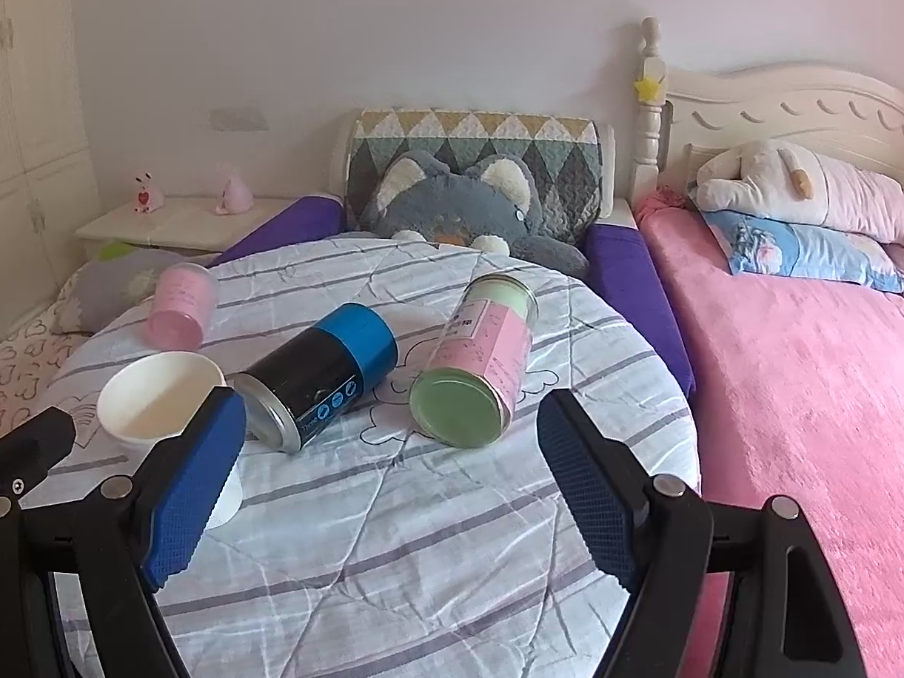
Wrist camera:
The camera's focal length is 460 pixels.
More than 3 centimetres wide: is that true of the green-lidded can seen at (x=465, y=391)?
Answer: yes
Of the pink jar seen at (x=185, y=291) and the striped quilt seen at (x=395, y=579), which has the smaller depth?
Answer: the striped quilt
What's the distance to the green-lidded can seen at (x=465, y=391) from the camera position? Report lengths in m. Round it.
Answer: approximately 0.26 metres
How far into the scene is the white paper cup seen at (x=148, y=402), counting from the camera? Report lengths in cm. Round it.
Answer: approximately 23 centimetres
